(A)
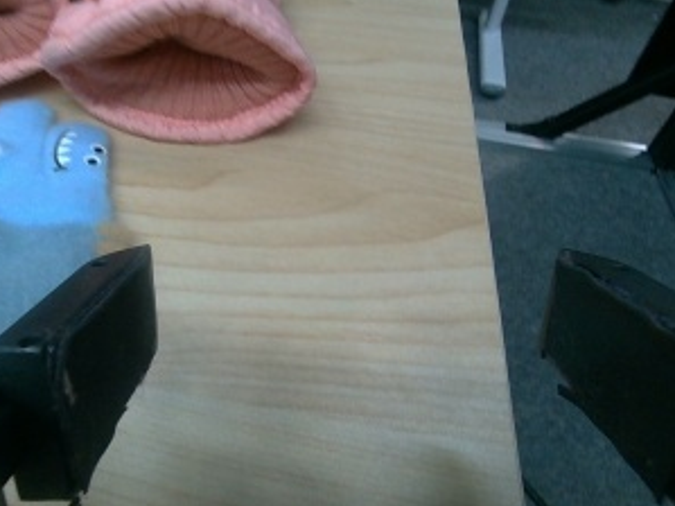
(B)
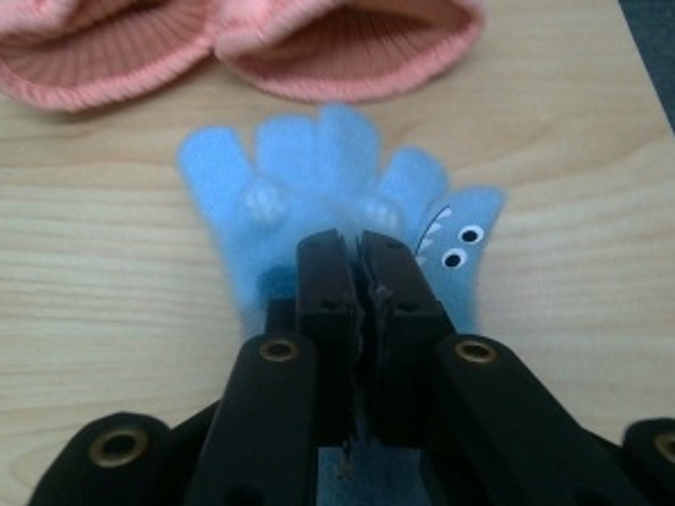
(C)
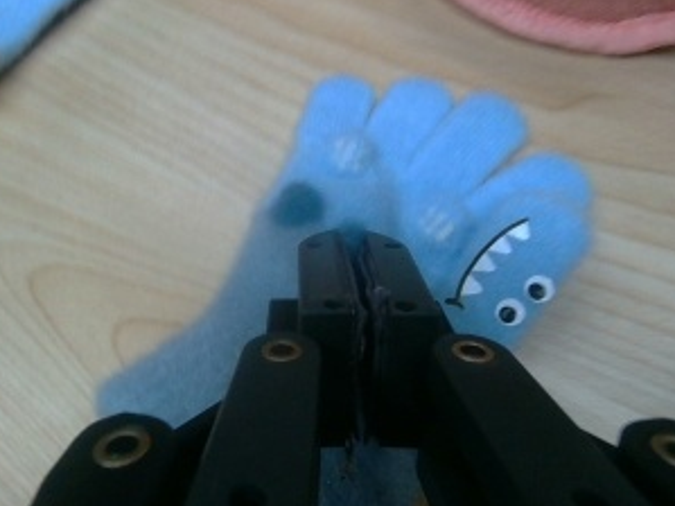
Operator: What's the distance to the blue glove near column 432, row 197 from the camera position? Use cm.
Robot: 10.9cm
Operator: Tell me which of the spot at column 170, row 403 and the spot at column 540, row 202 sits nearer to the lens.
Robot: The spot at column 170, row 403
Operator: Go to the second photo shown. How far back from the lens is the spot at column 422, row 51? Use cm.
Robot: 19.3cm
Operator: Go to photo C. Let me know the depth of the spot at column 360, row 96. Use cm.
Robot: 14.8cm
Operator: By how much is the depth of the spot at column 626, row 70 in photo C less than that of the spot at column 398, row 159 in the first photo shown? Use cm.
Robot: 3.6cm
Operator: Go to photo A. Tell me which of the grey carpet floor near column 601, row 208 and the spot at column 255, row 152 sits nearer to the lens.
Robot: The spot at column 255, row 152
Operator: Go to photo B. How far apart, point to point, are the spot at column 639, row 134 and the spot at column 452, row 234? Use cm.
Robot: 9.0cm
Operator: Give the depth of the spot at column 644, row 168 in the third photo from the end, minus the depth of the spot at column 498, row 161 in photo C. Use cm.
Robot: 113.2cm
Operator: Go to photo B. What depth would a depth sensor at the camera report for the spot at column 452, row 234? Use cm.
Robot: 15.3cm
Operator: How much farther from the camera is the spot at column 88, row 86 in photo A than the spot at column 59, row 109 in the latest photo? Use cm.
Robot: 2.9cm
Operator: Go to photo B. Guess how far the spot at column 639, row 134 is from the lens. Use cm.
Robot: 18.6cm
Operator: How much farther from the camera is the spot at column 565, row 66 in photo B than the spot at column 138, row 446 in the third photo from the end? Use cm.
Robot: 9.5cm
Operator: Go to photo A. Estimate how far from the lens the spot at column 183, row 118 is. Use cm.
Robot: 18.1cm
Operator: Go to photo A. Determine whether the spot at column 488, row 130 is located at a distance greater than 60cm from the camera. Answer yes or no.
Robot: Yes
